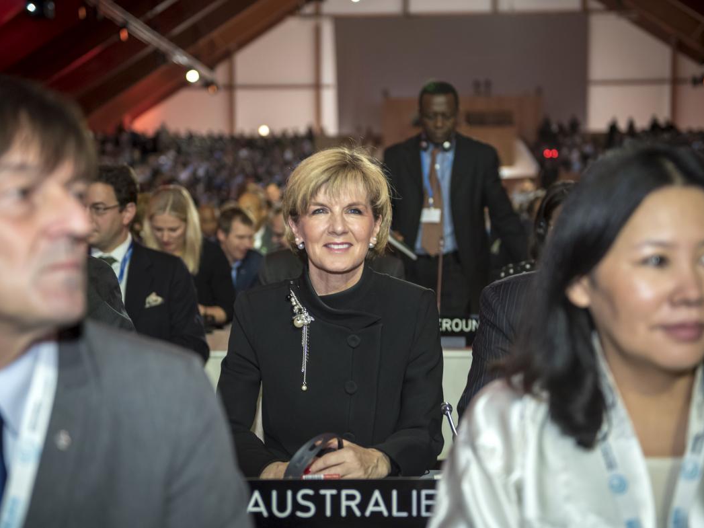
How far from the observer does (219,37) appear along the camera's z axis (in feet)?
77.6

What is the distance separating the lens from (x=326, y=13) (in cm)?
2623

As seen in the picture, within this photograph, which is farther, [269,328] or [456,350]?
[456,350]

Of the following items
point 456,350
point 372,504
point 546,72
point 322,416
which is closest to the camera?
point 372,504

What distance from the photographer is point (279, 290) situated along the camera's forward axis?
9.19ft

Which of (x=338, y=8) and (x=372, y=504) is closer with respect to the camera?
(x=372, y=504)

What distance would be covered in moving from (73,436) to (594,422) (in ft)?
2.51

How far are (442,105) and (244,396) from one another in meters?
2.76

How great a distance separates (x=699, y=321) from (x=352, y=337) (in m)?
1.37

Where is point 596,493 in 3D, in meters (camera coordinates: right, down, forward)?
(0.37, 0.34, 1.49)

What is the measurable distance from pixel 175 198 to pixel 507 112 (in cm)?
1608

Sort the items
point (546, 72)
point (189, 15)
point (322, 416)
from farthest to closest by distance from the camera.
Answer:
1. point (546, 72)
2. point (189, 15)
3. point (322, 416)

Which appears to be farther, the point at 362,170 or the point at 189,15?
the point at 189,15

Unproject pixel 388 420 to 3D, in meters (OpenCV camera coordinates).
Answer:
(0.10, 0.43, 2.71)

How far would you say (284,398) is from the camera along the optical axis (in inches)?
106

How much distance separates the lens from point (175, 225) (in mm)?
5423

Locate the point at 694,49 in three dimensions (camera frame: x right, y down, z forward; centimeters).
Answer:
(818, -512, 2375)

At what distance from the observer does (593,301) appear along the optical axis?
156cm

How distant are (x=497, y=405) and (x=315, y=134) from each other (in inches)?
788

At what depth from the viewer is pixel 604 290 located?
1.51m

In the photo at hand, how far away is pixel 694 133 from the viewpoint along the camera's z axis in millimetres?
19593

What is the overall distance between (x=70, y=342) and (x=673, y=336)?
0.86 metres

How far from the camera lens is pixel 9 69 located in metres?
15.6
